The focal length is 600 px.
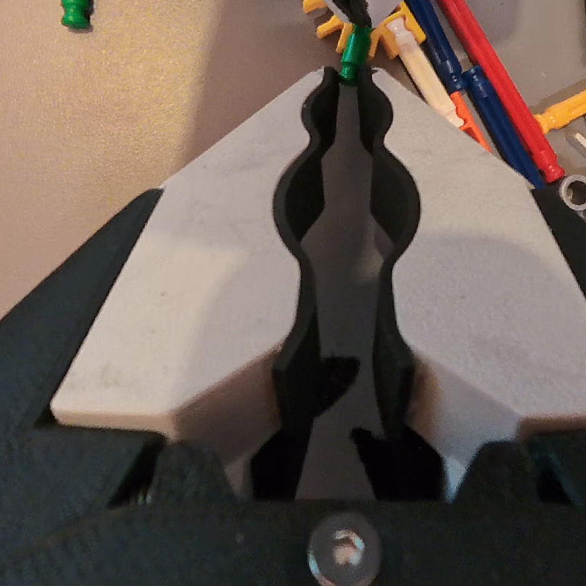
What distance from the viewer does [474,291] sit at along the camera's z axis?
7.8 cm

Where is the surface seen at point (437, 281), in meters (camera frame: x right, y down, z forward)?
(0.019, -0.002, 0.080)

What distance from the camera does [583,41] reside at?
0.490 feet

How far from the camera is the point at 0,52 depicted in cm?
14.5

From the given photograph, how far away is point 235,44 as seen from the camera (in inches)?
5.77

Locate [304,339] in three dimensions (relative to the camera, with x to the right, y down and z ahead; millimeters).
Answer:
(2, 5, 76)

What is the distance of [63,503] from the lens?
6.5 cm

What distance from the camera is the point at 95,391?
0.07 m

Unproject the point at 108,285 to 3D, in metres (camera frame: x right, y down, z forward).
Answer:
(-0.024, -0.002, 0.083)

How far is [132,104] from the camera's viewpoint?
14.8 cm

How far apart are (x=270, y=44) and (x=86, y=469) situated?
114 millimetres

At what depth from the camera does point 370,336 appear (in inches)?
6.25

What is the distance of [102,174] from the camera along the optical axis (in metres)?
0.15
